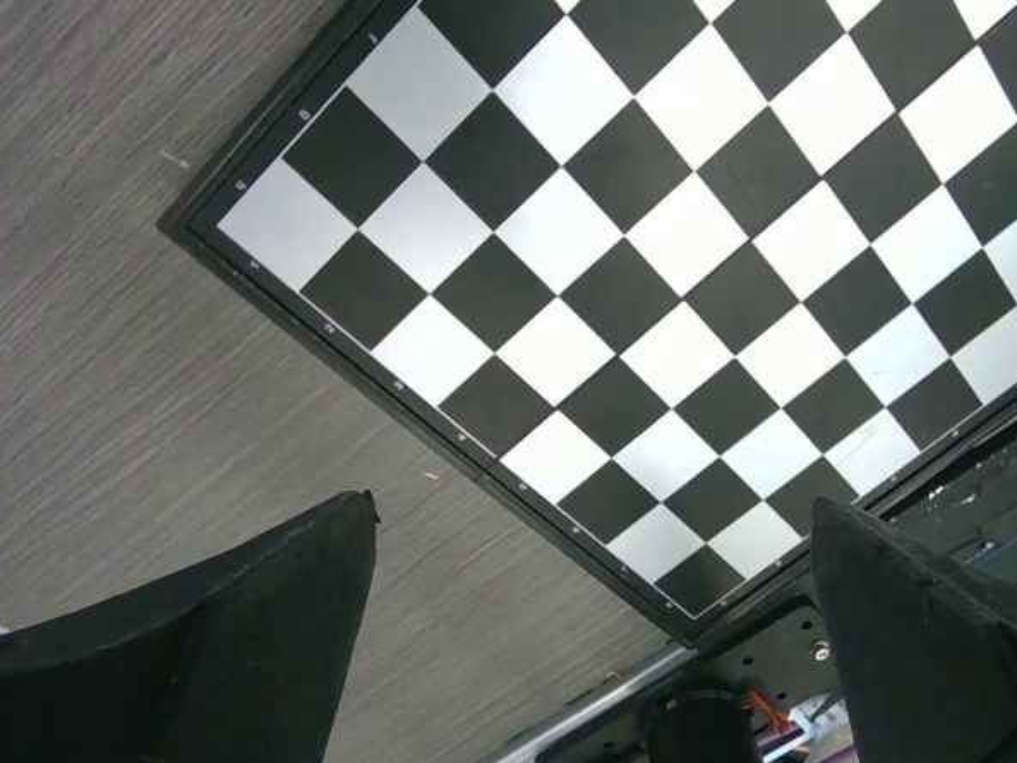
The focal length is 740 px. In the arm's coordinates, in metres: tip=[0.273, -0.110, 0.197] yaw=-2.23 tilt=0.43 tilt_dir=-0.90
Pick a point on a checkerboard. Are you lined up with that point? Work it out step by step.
Checkerboard: pixel (702, 239)
Spot straight below the gripper: (552, 283)
Offset right in the picture ≈ 0.059 m
Offset up in the picture ≈ 0.017 m
Picture right, in the arm's axes = (cos(yaw), sin(yaw)) = (cos(-2.23), sin(-2.23)) = (-0.612, -0.790)
Picture up, in the arm's axes = (-sin(yaw), cos(yaw)) = (0.790, -0.612)
Move = offset right × picture right + offset up × picture up = 0.059 × (-0.612, -0.790) + 0.017 × (0.790, -0.612) = (-0.023, -0.057) m
Target = tip + move = (0.273, -0.110) + (-0.023, -0.057) = (0.250, -0.167) m
Distance to move = √((-0.023)² + (-0.057)²) = 0.061 m
Lined up (within 0.02 m)? 0.061 ≥ 0.02, so no
